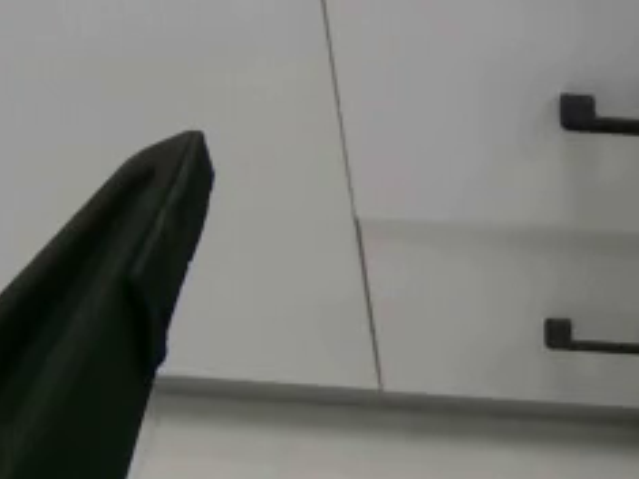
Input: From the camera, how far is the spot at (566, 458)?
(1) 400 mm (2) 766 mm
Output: 2
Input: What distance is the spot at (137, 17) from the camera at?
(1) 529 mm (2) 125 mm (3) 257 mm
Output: 1
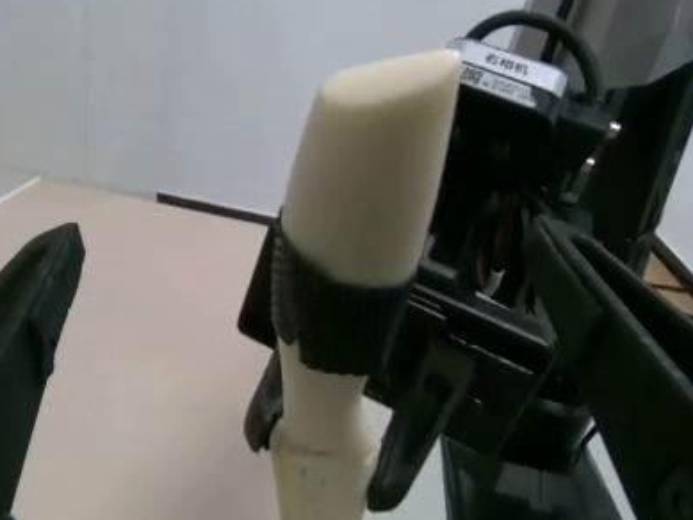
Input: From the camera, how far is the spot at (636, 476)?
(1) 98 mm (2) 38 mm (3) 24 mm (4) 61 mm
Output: 1
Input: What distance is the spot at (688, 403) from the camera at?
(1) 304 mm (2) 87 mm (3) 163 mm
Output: 2
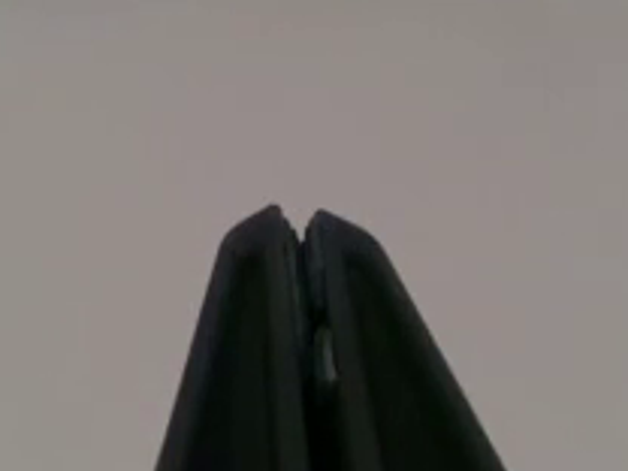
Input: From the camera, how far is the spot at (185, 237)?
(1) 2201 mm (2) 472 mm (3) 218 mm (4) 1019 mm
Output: 2
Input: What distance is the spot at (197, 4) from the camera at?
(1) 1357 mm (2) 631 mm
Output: 2
